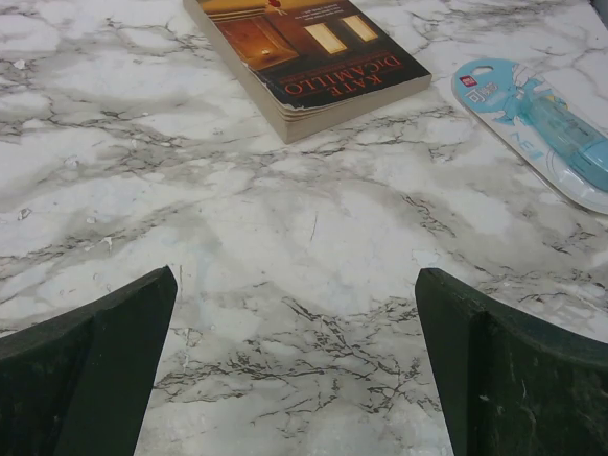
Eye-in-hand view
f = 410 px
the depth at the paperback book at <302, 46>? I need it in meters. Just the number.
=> 0.318
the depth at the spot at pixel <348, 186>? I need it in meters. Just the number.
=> 0.269
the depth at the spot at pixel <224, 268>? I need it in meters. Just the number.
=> 0.235
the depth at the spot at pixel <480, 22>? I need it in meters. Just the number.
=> 0.376
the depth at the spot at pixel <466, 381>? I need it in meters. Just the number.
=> 0.105
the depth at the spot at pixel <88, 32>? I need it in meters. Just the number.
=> 0.350
